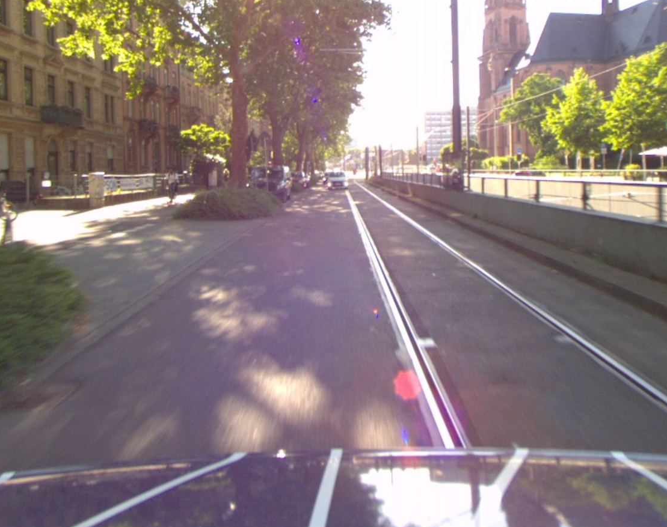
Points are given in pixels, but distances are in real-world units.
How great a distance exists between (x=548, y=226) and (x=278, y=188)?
1846 centimetres

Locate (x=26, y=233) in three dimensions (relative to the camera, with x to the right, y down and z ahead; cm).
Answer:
(-817, -86, 1472)

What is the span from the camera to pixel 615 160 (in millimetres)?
76676

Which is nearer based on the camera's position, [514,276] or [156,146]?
[514,276]

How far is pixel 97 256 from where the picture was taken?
10.9m

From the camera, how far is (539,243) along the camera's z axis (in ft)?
32.9

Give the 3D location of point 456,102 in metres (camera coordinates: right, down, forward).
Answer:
(3.91, -5.12, 16.72)

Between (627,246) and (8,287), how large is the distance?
706 cm

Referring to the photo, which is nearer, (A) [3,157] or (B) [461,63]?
(B) [461,63]

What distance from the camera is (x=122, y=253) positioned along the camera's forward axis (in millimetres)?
11157

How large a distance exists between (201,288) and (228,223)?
30.5 ft

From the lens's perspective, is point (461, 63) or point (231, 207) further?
point (231, 207)

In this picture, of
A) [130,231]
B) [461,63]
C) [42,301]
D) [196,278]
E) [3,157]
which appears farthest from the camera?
[3,157]

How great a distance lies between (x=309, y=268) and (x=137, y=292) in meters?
2.77

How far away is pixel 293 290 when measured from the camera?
7848mm

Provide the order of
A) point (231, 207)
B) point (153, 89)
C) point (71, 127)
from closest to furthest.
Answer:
point (231, 207)
point (71, 127)
point (153, 89)

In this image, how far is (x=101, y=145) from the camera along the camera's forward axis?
3603 cm

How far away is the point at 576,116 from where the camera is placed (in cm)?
4607

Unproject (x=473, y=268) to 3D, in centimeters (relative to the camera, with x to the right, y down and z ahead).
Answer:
(230, 4, 904)

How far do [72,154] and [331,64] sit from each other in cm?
1718

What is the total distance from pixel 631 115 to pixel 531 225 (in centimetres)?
3197

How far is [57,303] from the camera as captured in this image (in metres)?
5.98

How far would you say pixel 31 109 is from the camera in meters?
27.5
